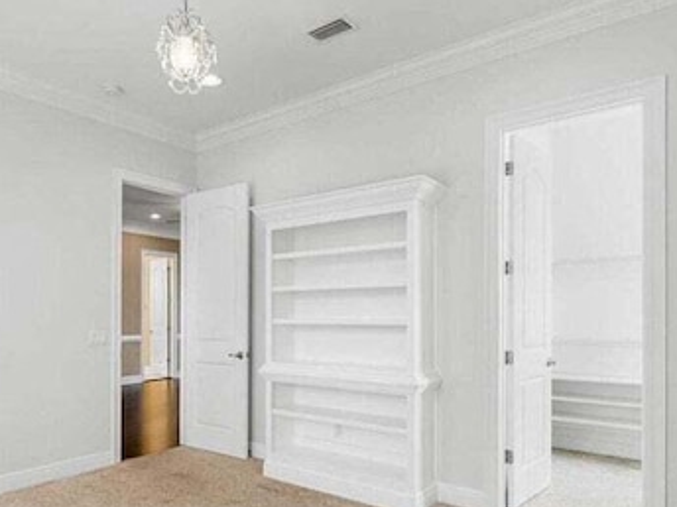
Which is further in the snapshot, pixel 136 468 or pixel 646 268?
pixel 136 468

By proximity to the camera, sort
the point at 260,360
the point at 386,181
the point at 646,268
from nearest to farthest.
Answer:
the point at 646,268
the point at 386,181
the point at 260,360

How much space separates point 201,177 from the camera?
5.08 metres

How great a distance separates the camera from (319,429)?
161 inches

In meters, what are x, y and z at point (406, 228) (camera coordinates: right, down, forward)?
(0.43, -0.15, 3.81)

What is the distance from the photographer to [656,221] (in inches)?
121

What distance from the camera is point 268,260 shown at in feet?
13.9

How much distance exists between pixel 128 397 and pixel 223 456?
3628 mm

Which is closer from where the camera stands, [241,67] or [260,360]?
[241,67]

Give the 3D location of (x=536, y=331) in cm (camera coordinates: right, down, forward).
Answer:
(132, 56, 391)

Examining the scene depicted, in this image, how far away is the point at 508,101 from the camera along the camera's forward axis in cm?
360

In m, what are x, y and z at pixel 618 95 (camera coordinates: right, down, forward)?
(1.46, -0.82, 3.26)

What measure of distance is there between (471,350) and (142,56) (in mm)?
2896

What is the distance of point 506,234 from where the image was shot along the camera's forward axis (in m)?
3.61

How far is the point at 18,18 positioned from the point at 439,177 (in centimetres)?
278

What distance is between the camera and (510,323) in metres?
3.56

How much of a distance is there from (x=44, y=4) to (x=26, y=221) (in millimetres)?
1487

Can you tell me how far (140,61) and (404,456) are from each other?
326 cm

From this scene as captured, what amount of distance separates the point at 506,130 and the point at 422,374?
63.1 inches

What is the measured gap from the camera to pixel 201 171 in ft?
16.7

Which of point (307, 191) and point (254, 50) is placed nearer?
point (254, 50)

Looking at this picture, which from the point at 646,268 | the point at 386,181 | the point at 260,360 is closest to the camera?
the point at 646,268

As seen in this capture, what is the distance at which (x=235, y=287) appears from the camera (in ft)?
15.1
